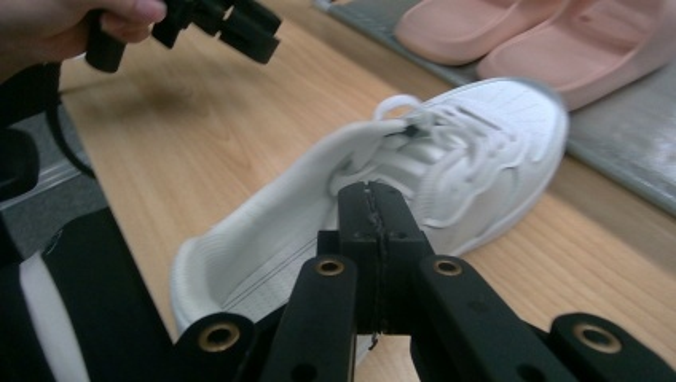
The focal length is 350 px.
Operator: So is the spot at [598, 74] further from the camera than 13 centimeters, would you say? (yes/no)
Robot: Yes
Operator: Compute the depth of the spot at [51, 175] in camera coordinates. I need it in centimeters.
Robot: 108.5 centimeters
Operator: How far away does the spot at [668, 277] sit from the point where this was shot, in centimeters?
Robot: 21.0 centimeters
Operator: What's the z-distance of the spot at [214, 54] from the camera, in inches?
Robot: 14.5 inches
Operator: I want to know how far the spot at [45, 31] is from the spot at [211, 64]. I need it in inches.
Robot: 5.6 inches
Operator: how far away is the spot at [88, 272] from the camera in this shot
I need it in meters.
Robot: 0.277 meters
